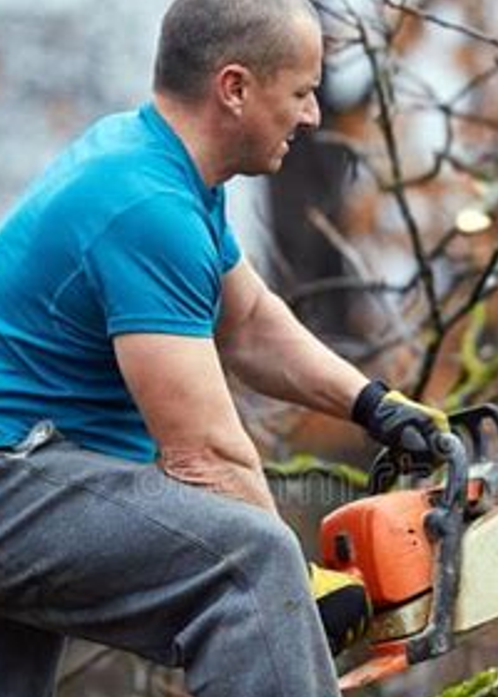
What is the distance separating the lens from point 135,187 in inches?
260

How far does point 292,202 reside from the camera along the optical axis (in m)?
19.4

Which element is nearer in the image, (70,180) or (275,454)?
(70,180)

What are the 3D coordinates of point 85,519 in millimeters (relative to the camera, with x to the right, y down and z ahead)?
(-266, 278, 6602)

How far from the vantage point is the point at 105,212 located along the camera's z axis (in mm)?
6564

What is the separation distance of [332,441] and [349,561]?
38.8 feet

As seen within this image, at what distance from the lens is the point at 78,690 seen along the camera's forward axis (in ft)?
54.4

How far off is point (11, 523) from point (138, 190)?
0.59m

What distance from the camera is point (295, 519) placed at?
10.5 metres

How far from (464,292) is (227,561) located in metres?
7.07

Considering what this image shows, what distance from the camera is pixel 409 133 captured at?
2048cm

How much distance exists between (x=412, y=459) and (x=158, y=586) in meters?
1.01

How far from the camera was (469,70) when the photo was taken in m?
23.9

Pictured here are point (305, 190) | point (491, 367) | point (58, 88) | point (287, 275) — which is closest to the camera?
point (491, 367)

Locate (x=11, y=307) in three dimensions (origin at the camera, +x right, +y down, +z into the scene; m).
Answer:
(-0.40, -0.07, 6.88)

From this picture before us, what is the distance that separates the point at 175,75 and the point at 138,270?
1.68 ft

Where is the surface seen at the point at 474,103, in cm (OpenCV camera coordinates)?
(116, -126, 2083)

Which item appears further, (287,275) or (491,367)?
(287,275)

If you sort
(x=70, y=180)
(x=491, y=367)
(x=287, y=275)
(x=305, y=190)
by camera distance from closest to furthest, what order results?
(x=70, y=180), (x=491, y=367), (x=287, y=275), (x=305, y=190)

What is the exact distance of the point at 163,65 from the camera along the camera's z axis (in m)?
6.94

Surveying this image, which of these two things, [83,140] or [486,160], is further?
[486,160]

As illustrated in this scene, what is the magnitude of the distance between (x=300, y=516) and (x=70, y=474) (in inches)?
161

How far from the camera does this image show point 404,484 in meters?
7.76
